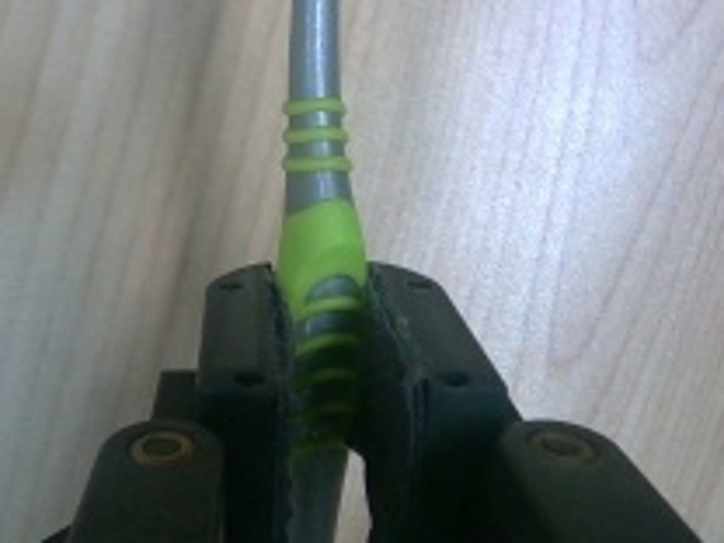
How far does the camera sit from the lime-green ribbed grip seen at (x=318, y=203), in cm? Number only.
9.9
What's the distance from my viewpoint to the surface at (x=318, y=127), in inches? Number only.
3.8
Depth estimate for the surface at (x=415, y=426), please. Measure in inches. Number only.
3.1
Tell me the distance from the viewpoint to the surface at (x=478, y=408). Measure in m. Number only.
0.079
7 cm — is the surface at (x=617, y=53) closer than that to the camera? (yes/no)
no
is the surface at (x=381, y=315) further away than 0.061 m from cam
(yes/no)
yes
